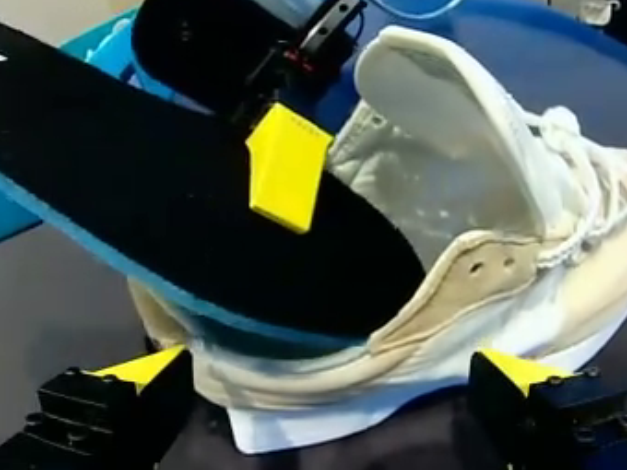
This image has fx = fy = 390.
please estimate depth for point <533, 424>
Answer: 71 mm, roughly.
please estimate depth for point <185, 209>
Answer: 98 mm, roughly.
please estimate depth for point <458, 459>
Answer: 154 mm, roughly.
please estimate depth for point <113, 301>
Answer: 280 mm, roughly.
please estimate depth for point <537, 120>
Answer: 151 mm, roughly.
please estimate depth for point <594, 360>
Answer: 160 mm, roughly.
